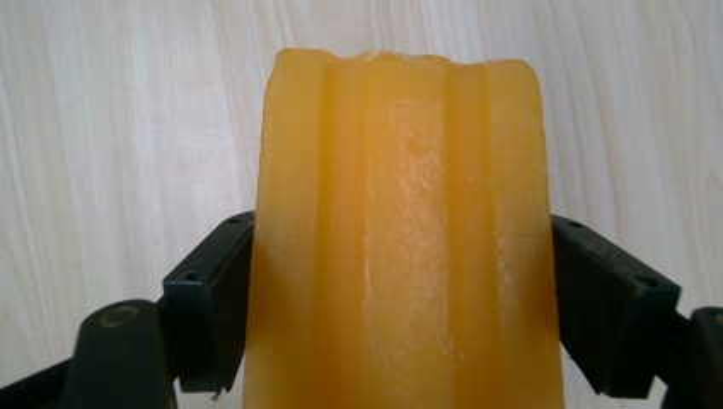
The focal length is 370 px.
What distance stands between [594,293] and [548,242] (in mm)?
13

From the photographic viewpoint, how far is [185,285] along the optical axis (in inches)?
2.48

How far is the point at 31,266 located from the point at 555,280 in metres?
0.225

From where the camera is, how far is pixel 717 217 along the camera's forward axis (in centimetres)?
18.4

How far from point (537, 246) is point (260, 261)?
0.193 ft

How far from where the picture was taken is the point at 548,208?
8.0 cm

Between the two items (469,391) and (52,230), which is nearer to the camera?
(469,391)

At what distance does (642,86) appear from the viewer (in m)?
0.185

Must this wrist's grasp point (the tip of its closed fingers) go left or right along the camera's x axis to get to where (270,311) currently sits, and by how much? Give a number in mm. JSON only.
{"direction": "left", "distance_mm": 27}

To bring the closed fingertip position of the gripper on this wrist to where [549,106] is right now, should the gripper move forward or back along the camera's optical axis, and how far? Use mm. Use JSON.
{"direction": "forward", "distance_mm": 71}

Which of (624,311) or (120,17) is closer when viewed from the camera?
(624,311)

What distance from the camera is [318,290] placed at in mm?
77

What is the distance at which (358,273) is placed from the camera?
0.252 ft

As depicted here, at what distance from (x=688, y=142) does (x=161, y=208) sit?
26.4cm

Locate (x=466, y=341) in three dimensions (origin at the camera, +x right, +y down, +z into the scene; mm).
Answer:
(22, 28, 76)

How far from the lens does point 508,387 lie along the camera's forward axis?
0.242 feet

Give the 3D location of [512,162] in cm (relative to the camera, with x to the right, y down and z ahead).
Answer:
(3.3, -0.9, 8.0)

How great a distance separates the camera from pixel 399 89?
3.22 inches

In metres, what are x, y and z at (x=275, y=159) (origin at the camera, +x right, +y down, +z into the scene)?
(-0.018, -0.010, 0.079)

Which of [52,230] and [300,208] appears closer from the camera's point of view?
[300,208]

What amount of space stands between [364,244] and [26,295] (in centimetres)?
19.4

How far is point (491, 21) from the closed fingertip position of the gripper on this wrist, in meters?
0.134

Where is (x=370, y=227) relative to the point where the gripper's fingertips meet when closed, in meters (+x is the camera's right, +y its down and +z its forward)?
(-0.007, -0.002, -0.035)

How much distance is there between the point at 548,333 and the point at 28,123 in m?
0.237

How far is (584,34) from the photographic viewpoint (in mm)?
185
